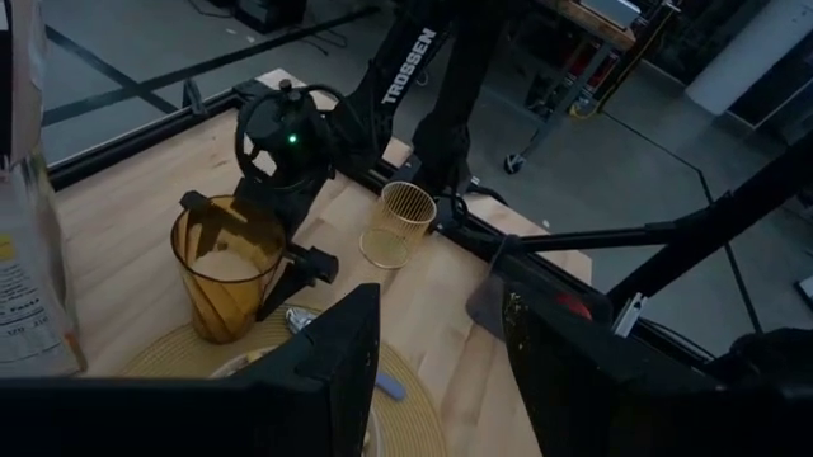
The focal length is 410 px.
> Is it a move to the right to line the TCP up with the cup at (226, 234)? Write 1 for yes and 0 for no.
0
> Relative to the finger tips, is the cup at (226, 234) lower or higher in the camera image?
Higher.
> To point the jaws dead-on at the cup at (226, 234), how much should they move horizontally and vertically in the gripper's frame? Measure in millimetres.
Left: 191 mm, down: 85 mm.
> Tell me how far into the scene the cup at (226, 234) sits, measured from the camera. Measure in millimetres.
About 405 mm.
